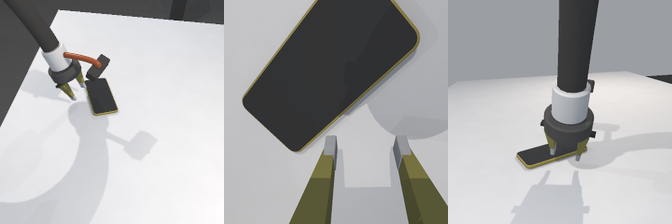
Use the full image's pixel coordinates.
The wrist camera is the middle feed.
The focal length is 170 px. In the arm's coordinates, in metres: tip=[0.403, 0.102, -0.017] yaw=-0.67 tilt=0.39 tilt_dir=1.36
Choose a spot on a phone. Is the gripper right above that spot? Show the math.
Phone: pixel (328, 66)
Where the gripper would land: (368, 129)
Error right in the picture ≈ -0.031 m
Error up in the picture ≈ 0.053 m
Picture right, in the arm's axes = (cos(yaw), sin(yaw)) = (cos(-0.67), sin(-0.67)) = (0.784, -0.621)
Picture up, in the arm's axes = (-sin(yaw), cos(yaw)) = (0.621, 0.784)
Move = error right × picture right + error up × picture up = -0.031 × (0.784, -0.621) + 0.053 × (0.621, 0.784) = (0.009, 0.061) m
New position = tip + move = (0.403, 0.102) + (0.009, 0.061) = (0.412, 0.163) m
Distance to move = √(0.009² + 0.061²) = 0.062 m
Lined up (within 0.02 m)? 0.062 ≥ 0.02, so no
